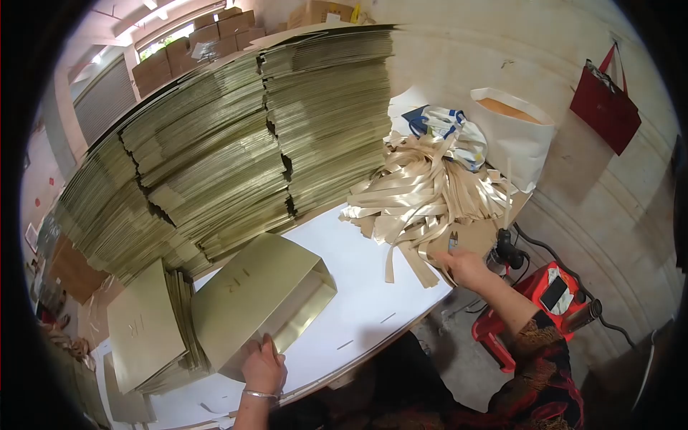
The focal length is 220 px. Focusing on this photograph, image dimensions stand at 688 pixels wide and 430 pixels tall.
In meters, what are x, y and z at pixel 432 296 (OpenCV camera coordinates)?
(0.175, 0.182, 0.458)

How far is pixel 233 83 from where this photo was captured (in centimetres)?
29.5

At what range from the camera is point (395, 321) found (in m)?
0.432

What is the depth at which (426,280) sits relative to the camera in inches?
18.96

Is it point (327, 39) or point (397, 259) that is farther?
point (397, 259)

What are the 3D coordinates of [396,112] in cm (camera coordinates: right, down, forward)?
(22.6, -58.6, 111.9)

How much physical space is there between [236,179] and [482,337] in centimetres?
126.0

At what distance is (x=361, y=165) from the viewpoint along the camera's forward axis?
656 millimetres

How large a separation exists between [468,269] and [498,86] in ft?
2.589

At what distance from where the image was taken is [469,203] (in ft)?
2.000

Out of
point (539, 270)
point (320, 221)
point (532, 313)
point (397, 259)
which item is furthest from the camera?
point (539, 270)

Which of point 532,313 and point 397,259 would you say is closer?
point 532,313

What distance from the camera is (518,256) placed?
0.397 meters

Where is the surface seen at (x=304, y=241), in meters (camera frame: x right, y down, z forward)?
(-0.142, 0.067, 0.593)

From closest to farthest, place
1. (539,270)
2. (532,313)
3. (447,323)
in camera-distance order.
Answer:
1. (532,313)
2. (539,270)
3. (447,323)

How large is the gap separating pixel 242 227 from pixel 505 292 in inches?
25.80

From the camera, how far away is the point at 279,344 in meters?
0.405

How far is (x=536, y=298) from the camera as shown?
0.584 metres

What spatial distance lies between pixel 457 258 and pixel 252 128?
1.692 feet

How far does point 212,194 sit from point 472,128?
0.816 meters

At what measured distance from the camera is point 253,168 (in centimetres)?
41.7

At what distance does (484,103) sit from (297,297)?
955 millimetres

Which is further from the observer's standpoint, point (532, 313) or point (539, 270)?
point (539, 270)
